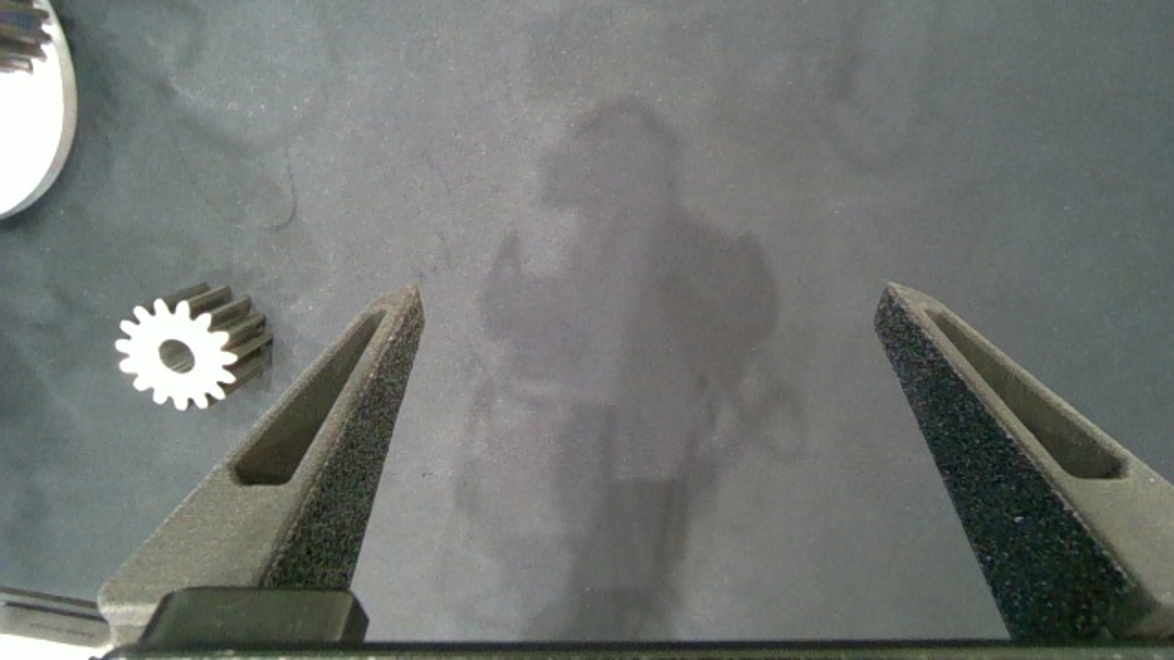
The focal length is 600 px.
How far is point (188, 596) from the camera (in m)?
0.061
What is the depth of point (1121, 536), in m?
0.069
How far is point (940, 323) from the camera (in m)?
0.109
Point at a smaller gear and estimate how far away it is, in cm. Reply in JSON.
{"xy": [197, 340], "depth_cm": 24.8}
